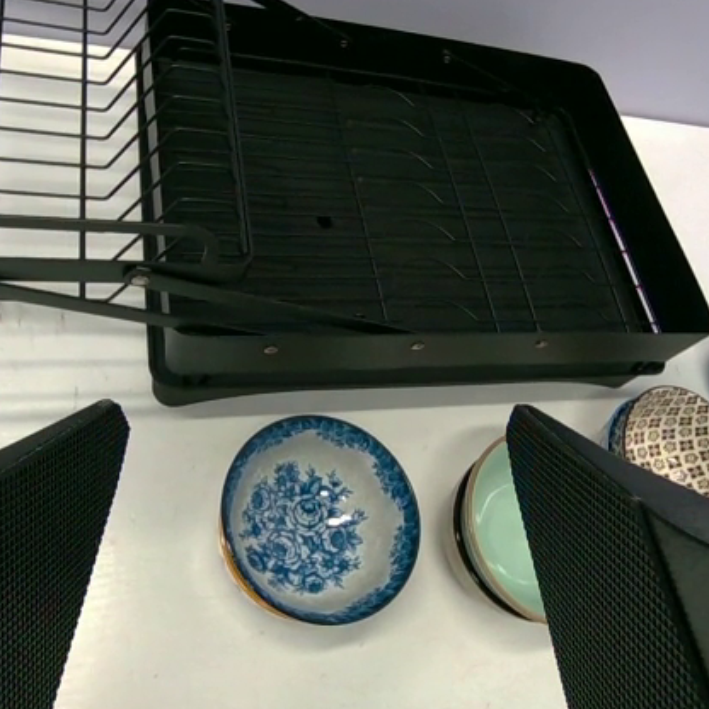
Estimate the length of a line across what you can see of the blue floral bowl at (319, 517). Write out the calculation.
True size ~ 11.8 cm
Opposite edges: (319, 416), (319, 624)
Apparent size = 624 - 416 = 208 px
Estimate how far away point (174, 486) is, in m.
0.427
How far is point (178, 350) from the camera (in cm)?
38.1
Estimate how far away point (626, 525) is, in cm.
9.0
